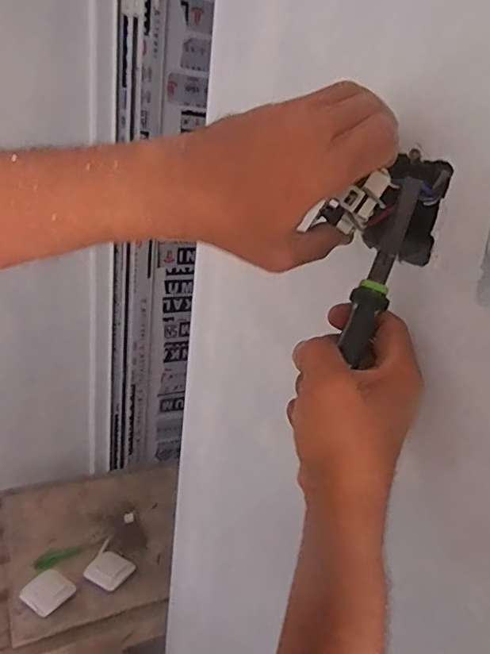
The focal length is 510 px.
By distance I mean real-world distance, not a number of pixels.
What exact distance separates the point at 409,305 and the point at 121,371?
1.164 metres

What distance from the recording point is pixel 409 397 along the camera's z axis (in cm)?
28.5

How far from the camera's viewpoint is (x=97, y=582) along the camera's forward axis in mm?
1027

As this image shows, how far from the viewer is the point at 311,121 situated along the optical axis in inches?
10.62

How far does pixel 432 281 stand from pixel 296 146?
12.1 centimetres

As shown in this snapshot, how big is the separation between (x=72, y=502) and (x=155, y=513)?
0.208 m

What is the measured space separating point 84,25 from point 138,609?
1202 mm

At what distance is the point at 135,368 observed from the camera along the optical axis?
1397 mm

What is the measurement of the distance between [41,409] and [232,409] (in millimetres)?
1009

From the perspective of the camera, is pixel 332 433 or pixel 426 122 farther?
pixel 426 122

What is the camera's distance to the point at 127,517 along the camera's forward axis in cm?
122.3

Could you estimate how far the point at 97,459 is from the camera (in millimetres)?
1454

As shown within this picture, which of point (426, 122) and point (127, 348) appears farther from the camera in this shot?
point (127, 348)

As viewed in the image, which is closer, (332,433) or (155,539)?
(332,433)

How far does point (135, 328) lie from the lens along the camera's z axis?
1.351 m

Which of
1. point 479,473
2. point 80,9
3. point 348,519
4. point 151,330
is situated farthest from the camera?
point 151,330

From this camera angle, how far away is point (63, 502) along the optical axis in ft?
4.104

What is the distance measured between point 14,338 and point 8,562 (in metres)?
0.563

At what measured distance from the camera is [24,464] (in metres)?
1.471

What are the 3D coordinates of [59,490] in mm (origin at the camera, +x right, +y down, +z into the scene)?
(-468, 414, 1292)

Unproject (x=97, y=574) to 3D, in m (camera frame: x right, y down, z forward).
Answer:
(-0.302, 0.504, 1.043)

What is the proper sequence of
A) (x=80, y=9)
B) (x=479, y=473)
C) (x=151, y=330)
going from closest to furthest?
1. (x=479, y=473)
2. (x=80, y=9)
3. (x=151, y=330)

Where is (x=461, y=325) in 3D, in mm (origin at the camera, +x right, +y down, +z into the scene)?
(126, -1, 296)
